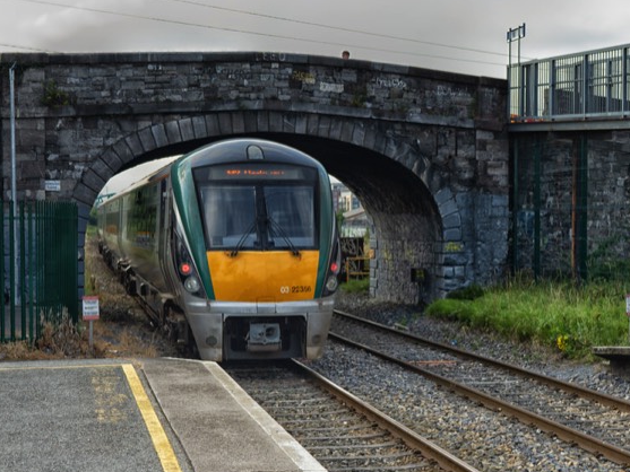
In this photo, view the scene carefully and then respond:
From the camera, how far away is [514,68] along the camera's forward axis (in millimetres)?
25564

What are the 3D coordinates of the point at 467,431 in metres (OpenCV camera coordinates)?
(1.49, 1.93, 10.72)

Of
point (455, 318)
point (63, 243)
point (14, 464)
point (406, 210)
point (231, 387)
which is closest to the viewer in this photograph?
point (14, 464)

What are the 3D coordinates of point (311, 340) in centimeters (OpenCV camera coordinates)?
(-5, 140, 1440)

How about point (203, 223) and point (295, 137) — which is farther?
point (295, 137)

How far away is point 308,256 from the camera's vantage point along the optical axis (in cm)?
1438

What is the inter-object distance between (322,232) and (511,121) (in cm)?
1212

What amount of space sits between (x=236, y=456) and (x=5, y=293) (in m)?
9.27

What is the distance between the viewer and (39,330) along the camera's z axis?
50.6 feet

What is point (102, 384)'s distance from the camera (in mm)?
11057

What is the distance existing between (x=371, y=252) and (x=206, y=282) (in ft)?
69.0

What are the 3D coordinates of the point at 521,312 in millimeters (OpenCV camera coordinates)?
(3648, 1362, 19544)

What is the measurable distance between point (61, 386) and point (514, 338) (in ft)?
32.7

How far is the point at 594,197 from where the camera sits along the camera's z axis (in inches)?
919

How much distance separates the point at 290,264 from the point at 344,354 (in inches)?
140

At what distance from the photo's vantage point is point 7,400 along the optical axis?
397 inches

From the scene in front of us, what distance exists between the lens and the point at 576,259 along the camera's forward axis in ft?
75.4

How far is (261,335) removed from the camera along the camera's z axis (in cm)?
1420

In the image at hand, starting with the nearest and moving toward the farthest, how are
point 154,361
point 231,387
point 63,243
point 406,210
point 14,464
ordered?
1. point 14,464
2. point 231,387
3. point 154,361
4. point 63,243
5. point 406,210

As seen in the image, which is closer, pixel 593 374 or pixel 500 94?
pixel 593 374

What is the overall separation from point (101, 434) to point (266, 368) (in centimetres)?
700

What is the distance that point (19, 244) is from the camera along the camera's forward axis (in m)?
14.9

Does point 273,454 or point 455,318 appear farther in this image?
point 455,318
